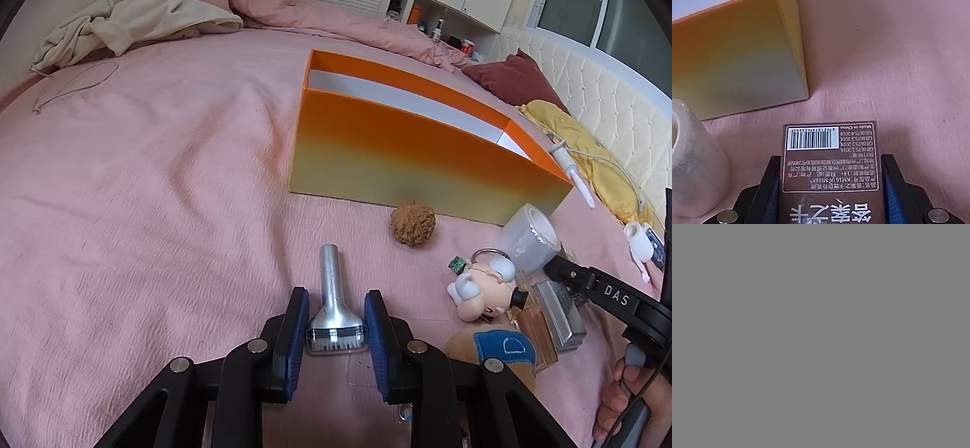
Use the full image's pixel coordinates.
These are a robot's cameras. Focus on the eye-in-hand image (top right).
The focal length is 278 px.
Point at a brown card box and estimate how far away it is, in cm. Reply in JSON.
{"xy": [831, 192], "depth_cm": 8.9}
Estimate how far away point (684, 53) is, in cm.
10.6
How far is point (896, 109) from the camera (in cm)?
12.6
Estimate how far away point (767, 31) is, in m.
0.106
